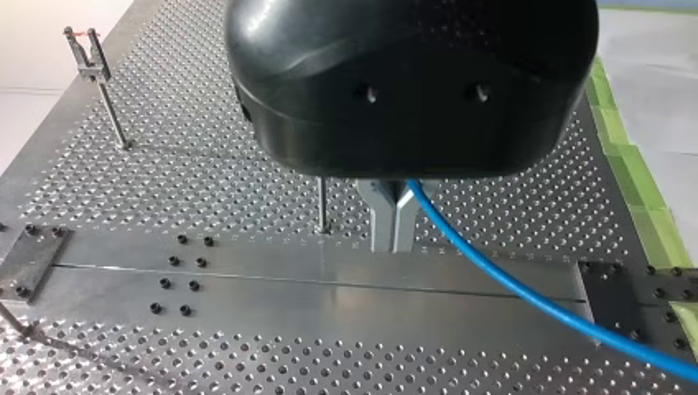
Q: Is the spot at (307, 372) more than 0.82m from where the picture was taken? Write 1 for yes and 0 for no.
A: 0
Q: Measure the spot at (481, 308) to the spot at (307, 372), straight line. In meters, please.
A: about 0.192m
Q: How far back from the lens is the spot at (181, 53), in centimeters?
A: about 83.1cm
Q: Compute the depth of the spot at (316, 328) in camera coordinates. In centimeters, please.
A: about 50.5cm
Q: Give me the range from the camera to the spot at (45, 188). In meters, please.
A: about 0.621m
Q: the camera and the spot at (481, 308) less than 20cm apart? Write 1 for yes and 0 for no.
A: 0
